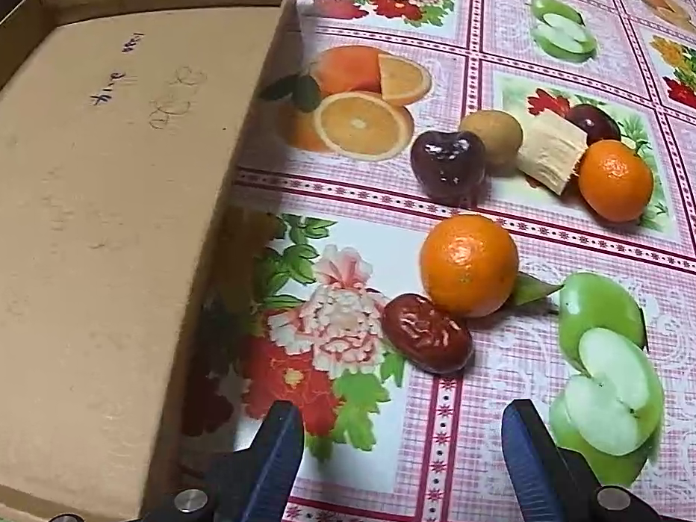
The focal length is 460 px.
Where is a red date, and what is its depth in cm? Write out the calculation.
Location: (426, 322)
Opposite edges: (384, 306), (466, 364)
Size in the image = sqrt((466 - 384)**2 + (364 - 306)**2) = 100 px
Physical size ~ 3.2 cm
Depth = focal length * physical size / size in the image = 460 * 3.2 / 100 = 14.7 cm
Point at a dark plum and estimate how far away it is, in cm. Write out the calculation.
Location: (447, 165)
Opposite edges: (412, 168), (486, 170)
Size in the image = sqrt((486 - 412)**2 + (170 - 168)**2) = 74 px
Physical size ~ 2.9 cm
Depth = focal length * physical size / size in the image = 460 * 2.9 / 74 = 18.0 cm
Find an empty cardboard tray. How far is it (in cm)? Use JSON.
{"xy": [51, 219], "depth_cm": 15.4}
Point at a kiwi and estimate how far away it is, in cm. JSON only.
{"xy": [491, 133], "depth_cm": 18.0}
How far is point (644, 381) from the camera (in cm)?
15.7
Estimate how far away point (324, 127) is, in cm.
20.0
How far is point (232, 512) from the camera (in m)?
0.073
